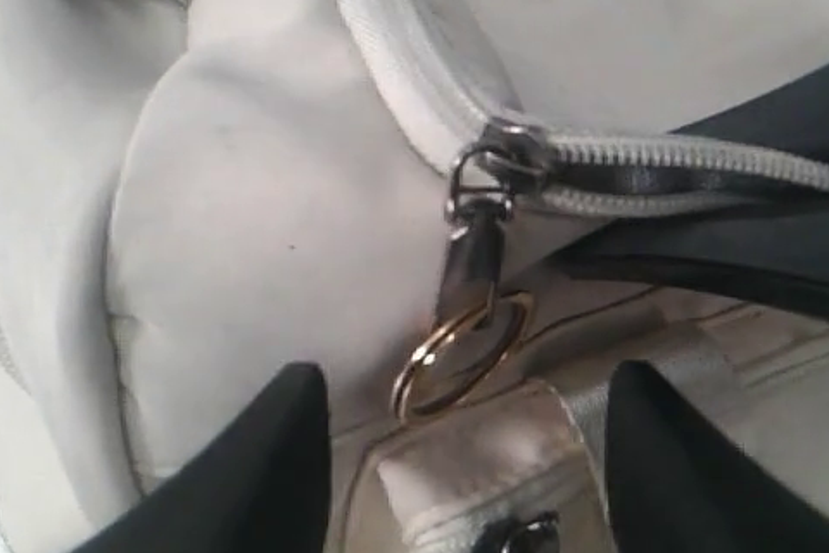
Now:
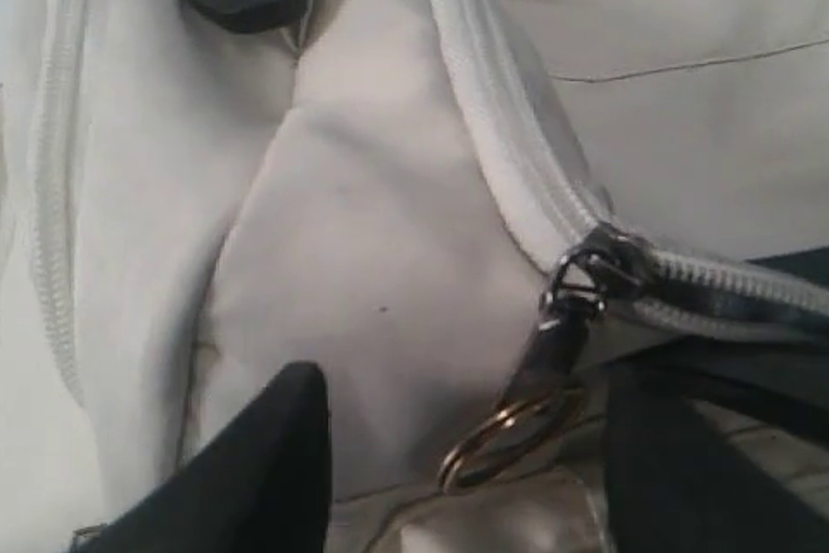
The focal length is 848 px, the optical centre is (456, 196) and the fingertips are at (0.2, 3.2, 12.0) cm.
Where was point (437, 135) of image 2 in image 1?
[327, 58]
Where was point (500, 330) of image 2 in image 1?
[419, 248]
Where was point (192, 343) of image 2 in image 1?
[105, 315]
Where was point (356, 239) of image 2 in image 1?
[251, 180]
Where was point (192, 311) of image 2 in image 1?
[96, 283]
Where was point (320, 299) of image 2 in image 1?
[224, 249]
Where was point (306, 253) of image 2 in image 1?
[200, 203]
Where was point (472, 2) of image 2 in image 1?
out of view
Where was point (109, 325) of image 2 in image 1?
[26, 314]
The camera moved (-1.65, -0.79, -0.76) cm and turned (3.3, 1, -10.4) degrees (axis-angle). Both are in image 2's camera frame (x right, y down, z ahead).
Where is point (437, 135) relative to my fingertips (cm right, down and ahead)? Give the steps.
In image 1: (327, 58)
Lens distortion: small
Corrected for the turn = (327, 58) rotated by (-3.3, -1, 10.4) degrees = (336, 85)
Disparity in x = 336 - 437 = -101 px
Pixels from centre = 336 - 456 = -120 px
Depth = (focal length * move right - pixels from centre * move ahead) / disparity = (848 * (-1.65) - (-120) * (-0.76)) / (-101) = (-1399.2 - 91.2) / (-101) = -1490.4 / (-101) = 14.8 cm
Right of the camera = (x - centre x) * depth / focal length = (437 - 456) * 14.8 / 848 = -0.3 cm
Down from the camera = (y - centre y) * depth / focal length = (135 - 196) * 14.8 / 848 = -1.1 cm
Offset = (right, down, depth) - fingertips = (-0.3, -1.1, 14.8) - (0.2, 3.2, 12.0) = (-0.5, -4.3, 2.8) cm
If I closed now, would that point be between the fingertips? no
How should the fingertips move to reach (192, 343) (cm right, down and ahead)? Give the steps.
In image 1: (105, 315)
Lens distortion: small
Corrected for the turn = (105, 315) rotated by (-3.3, -1, 10.4) degrees = (64, 298)
Disparity in x = 64 - 192 = -128 px
Pixels from centre = 64 - 456 = -392 px
Depth = (focal length * move right - pixels from centre * move ahead) / disparity = (848 * (-1.65) - (-392) * (-0.76)) / (-128) = (-1399.2 - 297.92) / (-128) = -1697.12 / (-128) = 13.3 cm
Right of the camera = (x - centre x) * depth / focal length = (192 - 456) * 13.3 / 848 = -4.1 cm
Down from the camera = (y - centre y) * depth / focal length = (343 - 196) * 13.3 / 848 = 2.3 cm
Offset = (right, down, depth) - fingertips = (-4.1, 2.3, 13.3) - (0.2, 3.2, 12.0) = (-4.3, -0.9, 1.3) cm
If I closed now, would that point be between the fingertips? no
